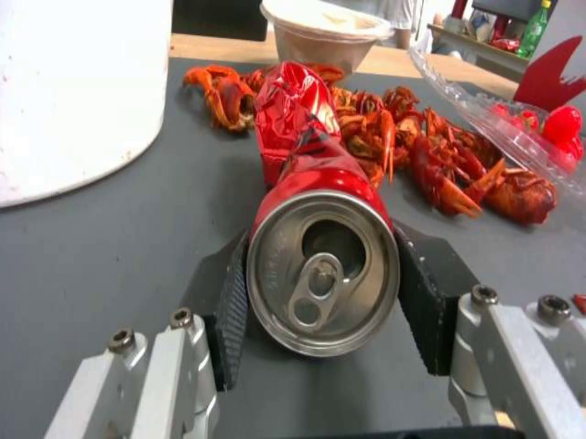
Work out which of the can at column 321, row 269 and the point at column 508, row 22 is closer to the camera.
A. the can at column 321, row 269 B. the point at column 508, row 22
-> A. the can at column 321, row 269
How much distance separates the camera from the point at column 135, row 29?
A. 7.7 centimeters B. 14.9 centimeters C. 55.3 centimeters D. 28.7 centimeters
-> B. 14.9 centimeters
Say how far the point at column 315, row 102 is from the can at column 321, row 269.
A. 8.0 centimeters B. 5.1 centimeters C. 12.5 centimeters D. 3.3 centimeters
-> A. 8.0 centimeters
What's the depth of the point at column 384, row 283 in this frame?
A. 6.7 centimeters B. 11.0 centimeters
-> B. 11.0 centimeters
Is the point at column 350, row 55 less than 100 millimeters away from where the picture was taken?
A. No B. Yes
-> A. No
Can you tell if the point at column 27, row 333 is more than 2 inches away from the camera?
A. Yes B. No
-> A. Yes
